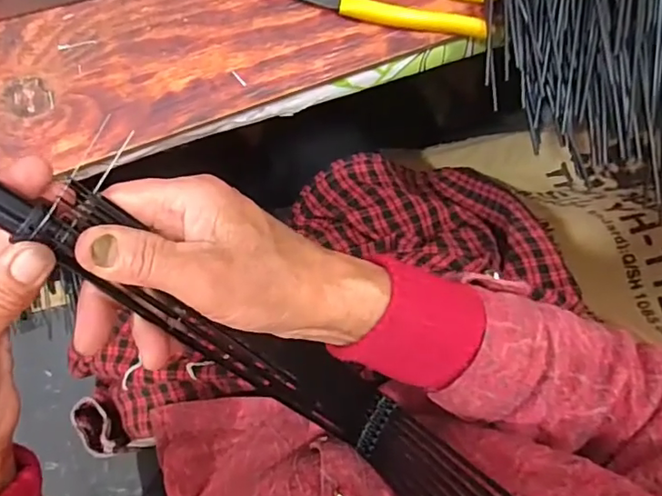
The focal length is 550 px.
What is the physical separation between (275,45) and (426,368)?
234mm

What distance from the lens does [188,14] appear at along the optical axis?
36.6 cm

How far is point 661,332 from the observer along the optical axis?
0.742 m

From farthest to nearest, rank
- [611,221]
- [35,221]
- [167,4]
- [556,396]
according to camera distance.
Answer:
[611,221], [167,4], [556,396], [35,221]

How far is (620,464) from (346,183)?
348 mm

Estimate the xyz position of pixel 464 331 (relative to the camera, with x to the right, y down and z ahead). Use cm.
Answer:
(6.3, 3.9, 28.2)

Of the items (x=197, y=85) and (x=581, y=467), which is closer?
(x=581, y=467)

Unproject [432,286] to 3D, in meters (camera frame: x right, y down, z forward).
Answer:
(0.047, 0.018, 0.277)

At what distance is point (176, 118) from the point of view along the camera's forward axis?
368 millimetres

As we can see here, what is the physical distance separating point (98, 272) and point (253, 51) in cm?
20.5

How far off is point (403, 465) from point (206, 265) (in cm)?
16.2

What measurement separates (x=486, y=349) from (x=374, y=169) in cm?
33.6

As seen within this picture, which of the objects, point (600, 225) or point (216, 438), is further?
point (600, 225)

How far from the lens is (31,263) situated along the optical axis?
0.226 metres

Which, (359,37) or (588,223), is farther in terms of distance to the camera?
(588,223)

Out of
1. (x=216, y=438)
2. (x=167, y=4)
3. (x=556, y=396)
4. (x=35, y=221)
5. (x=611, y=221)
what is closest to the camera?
(x=35, y=221)

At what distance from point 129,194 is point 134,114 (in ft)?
0.460

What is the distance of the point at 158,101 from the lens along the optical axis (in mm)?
365

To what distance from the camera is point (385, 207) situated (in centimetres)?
57.2

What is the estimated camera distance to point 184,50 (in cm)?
36.6

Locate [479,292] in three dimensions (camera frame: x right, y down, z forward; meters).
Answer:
(0.076, 0.022, 0.301)

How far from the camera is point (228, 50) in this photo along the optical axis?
369mm

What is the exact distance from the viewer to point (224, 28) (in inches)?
14.55
